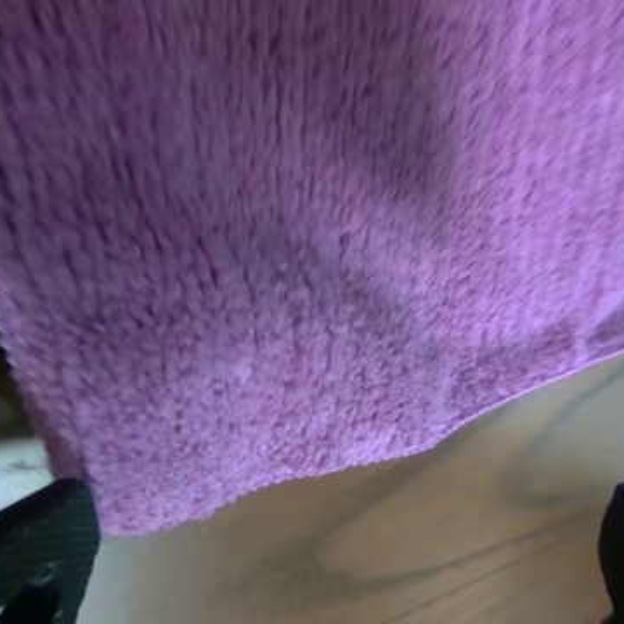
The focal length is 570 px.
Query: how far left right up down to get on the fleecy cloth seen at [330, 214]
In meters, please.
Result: Left: 0.002 meters, then up: 0.039 meters
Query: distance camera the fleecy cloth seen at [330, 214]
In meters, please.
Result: 0.119 meters
